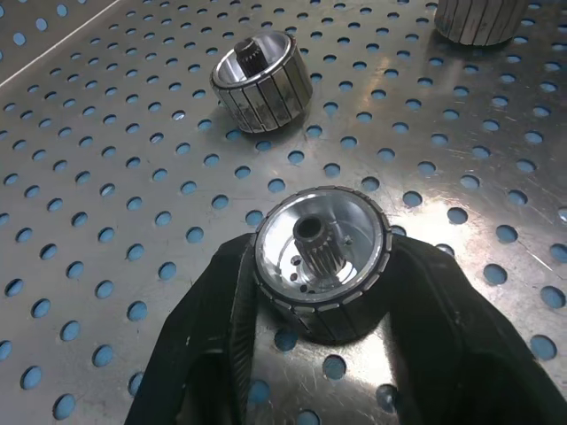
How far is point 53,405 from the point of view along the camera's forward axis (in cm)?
9.8

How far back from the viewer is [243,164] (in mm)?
139

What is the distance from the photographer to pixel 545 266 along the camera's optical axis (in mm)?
101

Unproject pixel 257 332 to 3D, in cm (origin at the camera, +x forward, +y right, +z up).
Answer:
(9.9, -0.8, -3.4)

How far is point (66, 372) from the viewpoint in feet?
0.336

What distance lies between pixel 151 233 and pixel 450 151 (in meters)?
0.115

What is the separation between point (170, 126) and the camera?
0.157 metres

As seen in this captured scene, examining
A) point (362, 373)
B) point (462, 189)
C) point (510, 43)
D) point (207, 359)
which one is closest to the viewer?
point (207, 359)

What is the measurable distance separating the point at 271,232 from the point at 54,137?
0.434ft

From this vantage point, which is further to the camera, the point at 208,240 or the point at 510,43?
the point at 510,43

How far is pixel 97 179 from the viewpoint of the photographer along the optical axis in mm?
145

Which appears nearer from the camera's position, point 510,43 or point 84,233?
point 84,233

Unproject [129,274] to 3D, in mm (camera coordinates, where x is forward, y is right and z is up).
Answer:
(118, -53, -20)

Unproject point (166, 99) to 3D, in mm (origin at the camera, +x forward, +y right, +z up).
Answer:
(168, -58, 57)

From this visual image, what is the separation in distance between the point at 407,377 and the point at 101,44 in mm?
236

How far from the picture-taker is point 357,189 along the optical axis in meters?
0.124

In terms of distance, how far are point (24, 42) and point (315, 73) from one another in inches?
6.69

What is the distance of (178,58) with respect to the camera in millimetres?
187

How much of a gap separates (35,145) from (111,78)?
53 mm

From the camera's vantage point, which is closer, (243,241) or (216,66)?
(243,241)

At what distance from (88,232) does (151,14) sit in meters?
0.163

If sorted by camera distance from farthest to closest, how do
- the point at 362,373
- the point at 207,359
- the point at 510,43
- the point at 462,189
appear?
the point at 510,43, the point at 462,189, the point at 362,373, the point at 207,359

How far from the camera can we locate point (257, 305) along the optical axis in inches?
3.98
